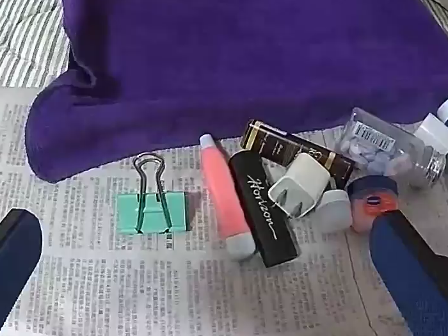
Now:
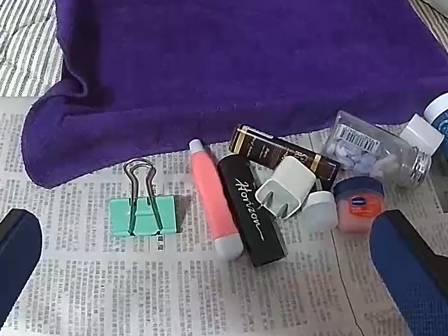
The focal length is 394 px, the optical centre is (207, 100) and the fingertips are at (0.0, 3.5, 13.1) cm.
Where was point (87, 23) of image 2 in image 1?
[95, 13]
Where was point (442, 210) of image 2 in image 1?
out of view
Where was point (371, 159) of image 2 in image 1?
[385, 157]
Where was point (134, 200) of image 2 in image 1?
[143, 197]
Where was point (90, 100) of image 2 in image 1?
[98, 91]
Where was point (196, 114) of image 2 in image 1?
[207, 108]
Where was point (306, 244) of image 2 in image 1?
[320, 244]
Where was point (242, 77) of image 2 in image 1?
[253, 72]
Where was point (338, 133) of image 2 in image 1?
[353, 130]
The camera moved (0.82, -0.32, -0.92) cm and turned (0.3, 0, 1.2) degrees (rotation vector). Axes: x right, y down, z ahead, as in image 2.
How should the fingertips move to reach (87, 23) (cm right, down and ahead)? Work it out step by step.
In image 1: (95, 13)
Lens distortion: small
With the camera's turn undone = (95, 13) rotated by (-0.3, 0, -1.2) degrees = (93, 18)
Disparity in x = 93 - 87 = 6 px, too small to triangulate
Estimated depth: about 33.9 cm
Right of the camera: about -10.8 cm
Down from the camera: about -7.0 cm
From the fingertips = (right, down, depth) - fingertips = (-10.8, -7.0, 33.9) - (0.0, 3.5, 13.1) = (-10.8, -10.5, 20.8) cm
Between the fingers? no
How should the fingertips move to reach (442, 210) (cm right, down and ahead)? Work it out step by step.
In image 1: out of view, so can't triangulate
Estimated depth: about 25.5 cm
Right of the camera: about 18.1 cm
Down from the camera: about 8.4 cm
From the fingertips = (right, down, depth) - fingertips = (18.1, 8.4, 25.5) - (0.0, 3.5, 13.1) = (18.1, 4.9, 12.4) cm
Between the fingers? no
